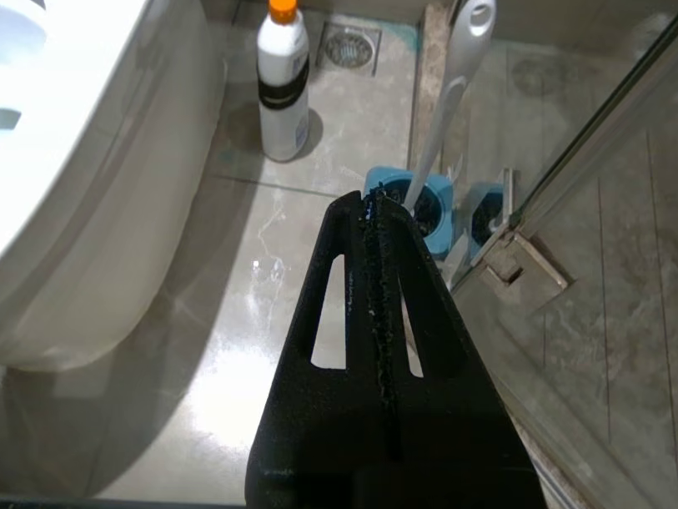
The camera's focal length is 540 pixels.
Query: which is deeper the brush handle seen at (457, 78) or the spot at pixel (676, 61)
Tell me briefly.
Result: That would be the brush handle seen at (457, 78).
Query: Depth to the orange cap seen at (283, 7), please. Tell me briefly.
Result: Approximately 557 millimeters.
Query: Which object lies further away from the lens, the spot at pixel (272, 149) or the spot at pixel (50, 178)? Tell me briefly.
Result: The spot at pixel (272, 149), I'd say.
